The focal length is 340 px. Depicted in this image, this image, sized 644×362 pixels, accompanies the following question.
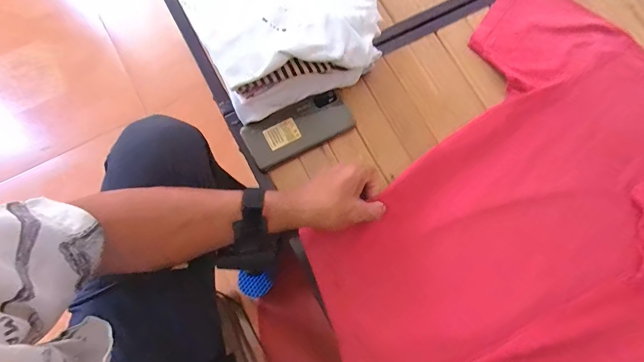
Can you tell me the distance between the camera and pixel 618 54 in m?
0.545

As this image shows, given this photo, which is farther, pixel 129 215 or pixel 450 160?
pixel 450 160

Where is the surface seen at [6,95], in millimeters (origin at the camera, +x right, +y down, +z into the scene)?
(-857, -233, 924)

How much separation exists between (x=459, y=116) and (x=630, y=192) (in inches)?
10.81

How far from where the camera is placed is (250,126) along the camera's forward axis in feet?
1.654

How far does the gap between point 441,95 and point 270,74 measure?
274 mm

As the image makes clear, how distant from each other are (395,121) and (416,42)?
0.471 ft

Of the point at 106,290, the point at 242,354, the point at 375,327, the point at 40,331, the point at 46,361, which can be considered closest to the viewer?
the point at 46,361

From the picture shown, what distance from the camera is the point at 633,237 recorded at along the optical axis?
0.487 meters

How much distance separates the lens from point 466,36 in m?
0.566

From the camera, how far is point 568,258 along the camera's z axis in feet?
1.552

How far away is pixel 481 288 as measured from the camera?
47.0 centimetres

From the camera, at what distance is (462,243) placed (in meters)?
0.480

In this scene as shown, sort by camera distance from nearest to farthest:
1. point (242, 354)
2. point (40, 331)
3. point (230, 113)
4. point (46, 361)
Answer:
point (46, 361) → point (40, 331) → point (230, 113) → point (242, 354)

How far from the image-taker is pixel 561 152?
0.511 m

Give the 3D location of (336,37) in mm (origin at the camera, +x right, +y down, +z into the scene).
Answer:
(19, -188, 444)

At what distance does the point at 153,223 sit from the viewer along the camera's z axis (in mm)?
326

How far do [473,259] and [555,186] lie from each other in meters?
0.167

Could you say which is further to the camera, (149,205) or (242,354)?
(242,354)

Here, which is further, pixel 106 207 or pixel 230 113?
pixel 230 113

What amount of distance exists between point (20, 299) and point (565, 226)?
60.6cm

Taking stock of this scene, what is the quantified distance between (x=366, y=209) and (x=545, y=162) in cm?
30.1

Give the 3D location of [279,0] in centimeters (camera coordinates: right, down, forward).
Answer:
(-5.7, -23.9, 45.1)
